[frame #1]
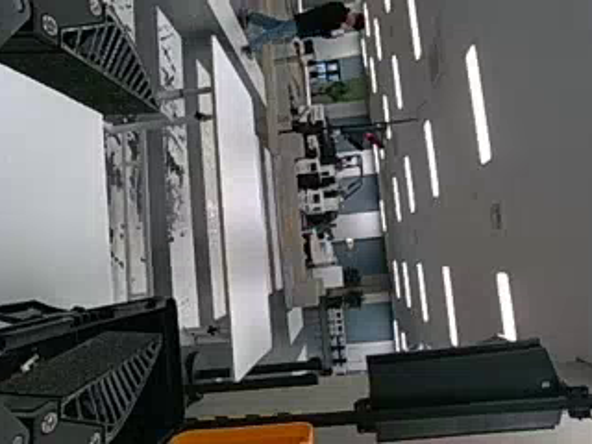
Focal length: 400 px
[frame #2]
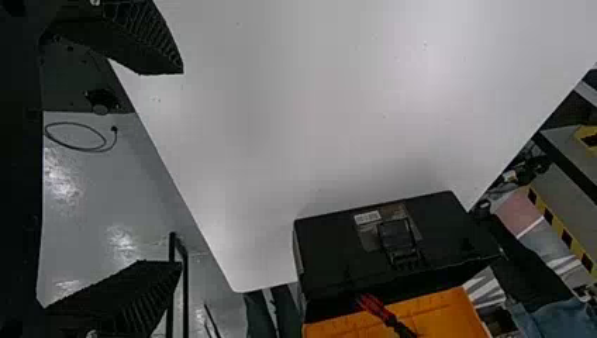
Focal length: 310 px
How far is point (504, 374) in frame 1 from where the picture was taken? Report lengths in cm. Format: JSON {"answer_cm": 154}
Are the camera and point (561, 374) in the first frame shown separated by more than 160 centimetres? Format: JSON {"answer": true}
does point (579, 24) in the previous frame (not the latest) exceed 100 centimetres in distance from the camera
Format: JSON {"answer": true}
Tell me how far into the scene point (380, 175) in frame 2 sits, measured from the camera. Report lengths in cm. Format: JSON {"answer_cm": 52}
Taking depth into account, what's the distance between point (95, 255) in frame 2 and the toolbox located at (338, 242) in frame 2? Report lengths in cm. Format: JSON {"answer_cm": 195}
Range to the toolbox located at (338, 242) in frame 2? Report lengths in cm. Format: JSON {"answer_cm": 53}
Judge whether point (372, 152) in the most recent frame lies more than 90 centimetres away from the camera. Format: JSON {"answer": false}
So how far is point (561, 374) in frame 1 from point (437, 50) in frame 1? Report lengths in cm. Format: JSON {"answer_cm": 461}
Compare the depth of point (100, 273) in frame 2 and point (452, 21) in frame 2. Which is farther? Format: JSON {"answer": "point (100, 273) in frame 2"}
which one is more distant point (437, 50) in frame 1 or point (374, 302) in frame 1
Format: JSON {"answer": "point (374, 302) in frame 1"}
